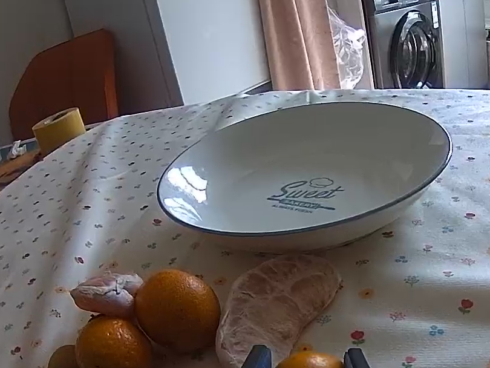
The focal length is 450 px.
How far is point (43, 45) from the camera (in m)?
1.158
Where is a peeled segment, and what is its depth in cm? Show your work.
Pixel: (285, 292)
Endpoints: (233, 283), (299, 334)
Apparent span = sqrt((299 - 233)**2 + (334 - 283)**2) = 83 px
True span ~ 4.1 cm
Distance from the camera = focal length * true span / apparent span = 450 * 4.1 / 83 = 22.2 cm
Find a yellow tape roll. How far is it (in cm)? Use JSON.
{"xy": [63, 126], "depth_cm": 56.3}
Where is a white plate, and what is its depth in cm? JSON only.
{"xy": [319, 175], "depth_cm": 34.2}
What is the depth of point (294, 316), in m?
0.214
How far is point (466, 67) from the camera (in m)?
2.247
